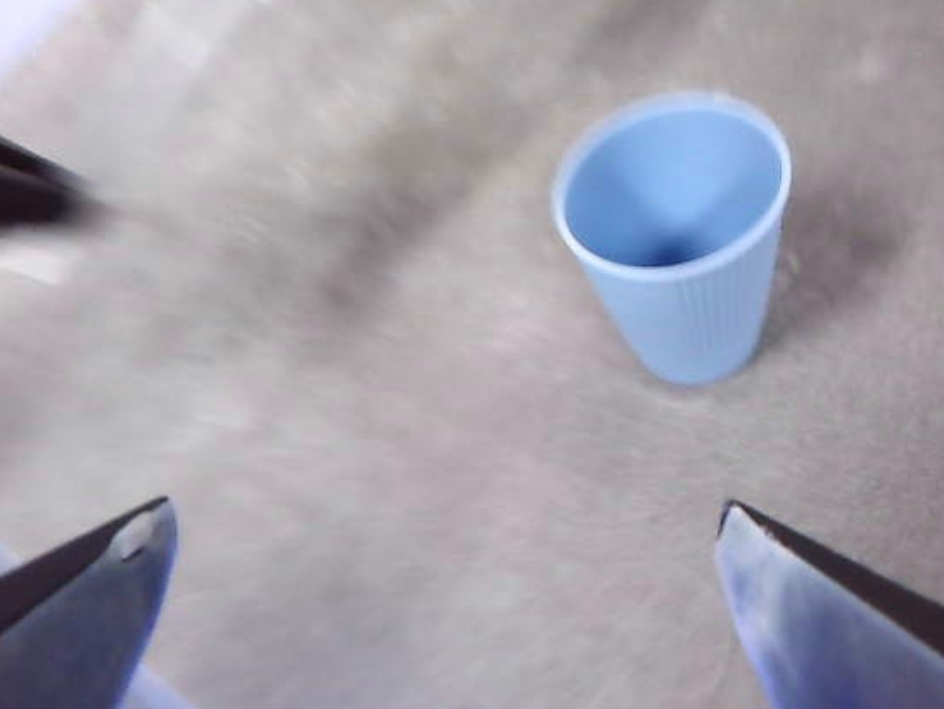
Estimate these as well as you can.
The side-to-side move that centers the gripper on the cup at pixel (678,241) is 102 mm to the right.
The axial distance from the jaws to the cup at pixel (678,241) is 230 mm.
